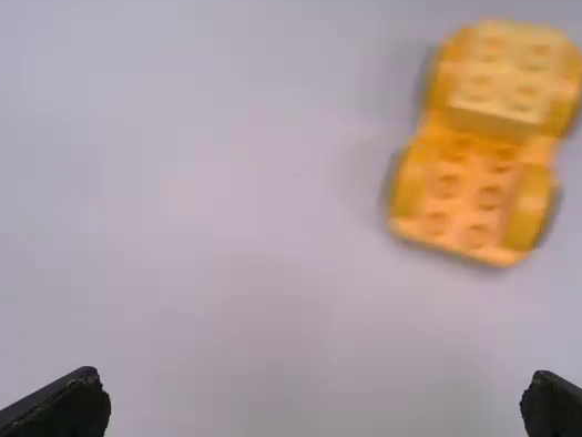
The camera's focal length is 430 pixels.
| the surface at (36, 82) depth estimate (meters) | 0.28 |
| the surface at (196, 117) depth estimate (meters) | 0.24 |
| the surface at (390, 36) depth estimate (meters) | 0.22 |
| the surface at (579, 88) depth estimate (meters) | 0.15 |
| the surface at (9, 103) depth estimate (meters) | 0.28 |
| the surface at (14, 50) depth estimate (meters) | 0.30 |
